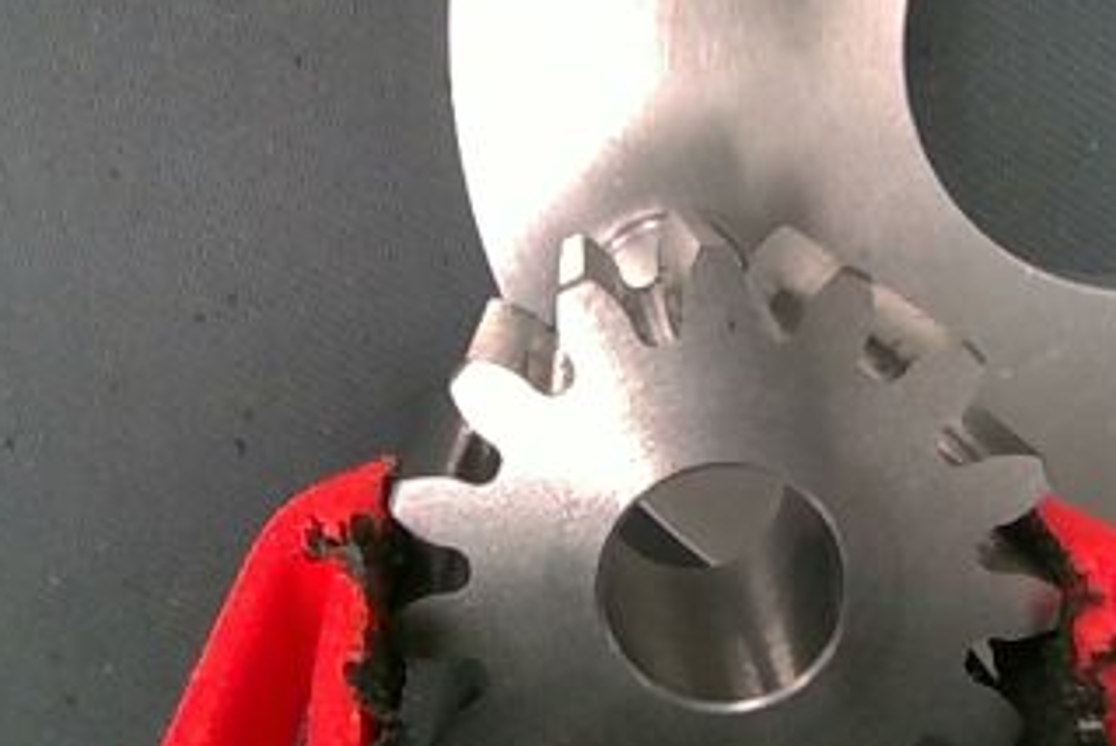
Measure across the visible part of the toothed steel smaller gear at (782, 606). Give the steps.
Actual size ~ 3.9 cm
Edges: (458, 438), (1014, 727)
Size in pixels = sqrt((1014 - 458)**2 + (727 - 438)**2) = 627 px
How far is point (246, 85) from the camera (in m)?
0.138
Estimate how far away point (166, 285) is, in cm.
14.2
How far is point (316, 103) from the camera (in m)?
0.139
